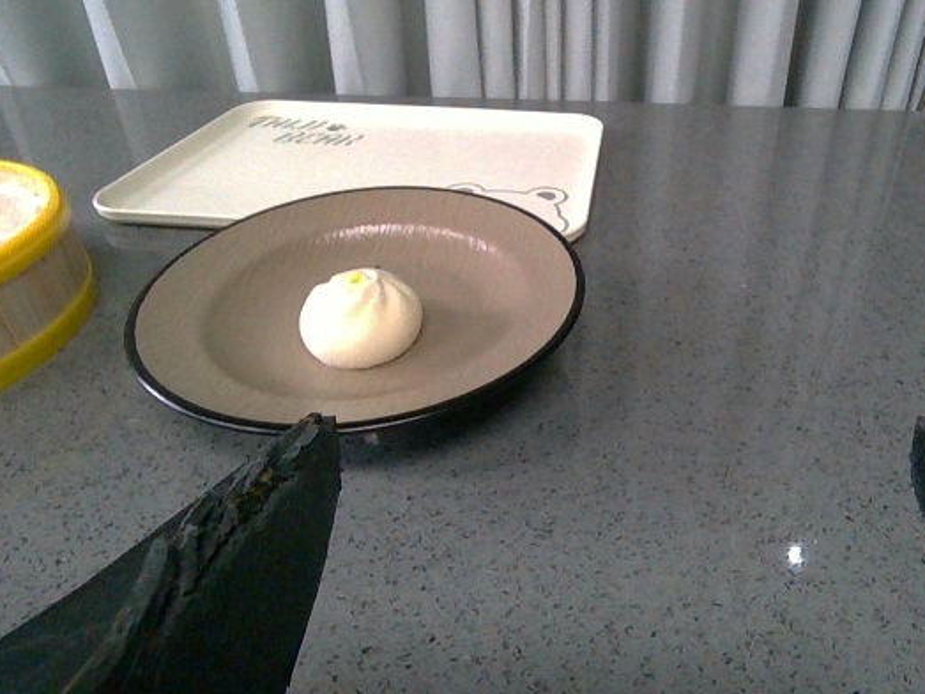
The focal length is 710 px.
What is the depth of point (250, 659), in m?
0.077
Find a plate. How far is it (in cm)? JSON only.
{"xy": [503, 289], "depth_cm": 39.1}
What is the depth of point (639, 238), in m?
0.506
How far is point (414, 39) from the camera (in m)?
0.791
